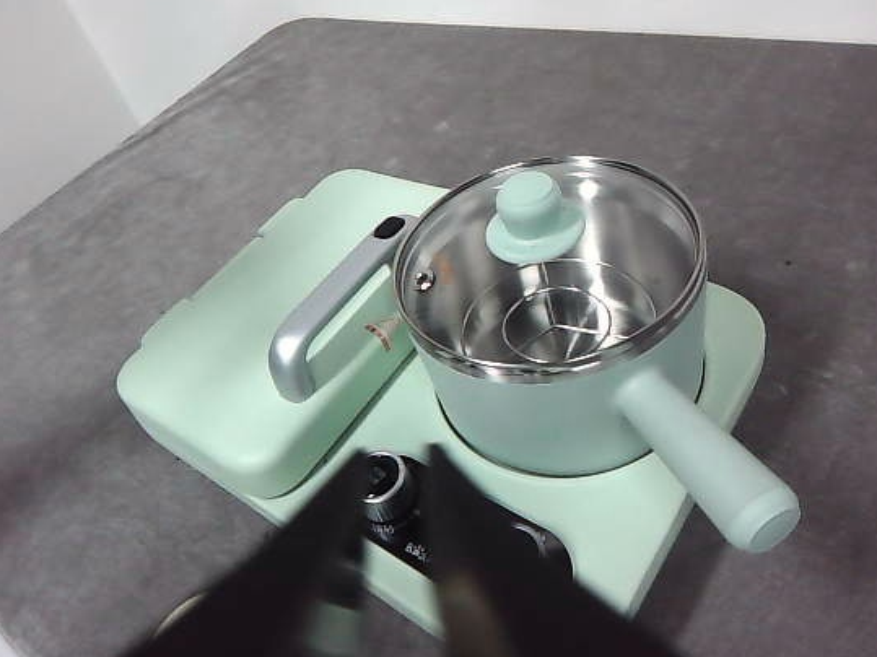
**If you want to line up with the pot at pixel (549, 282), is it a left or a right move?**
Right.

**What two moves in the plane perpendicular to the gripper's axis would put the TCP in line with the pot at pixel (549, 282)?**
8.6 cm to the right / 6.8 cm down.

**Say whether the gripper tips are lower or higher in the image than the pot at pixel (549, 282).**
Lower.

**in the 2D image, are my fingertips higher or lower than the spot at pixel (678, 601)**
Higher.

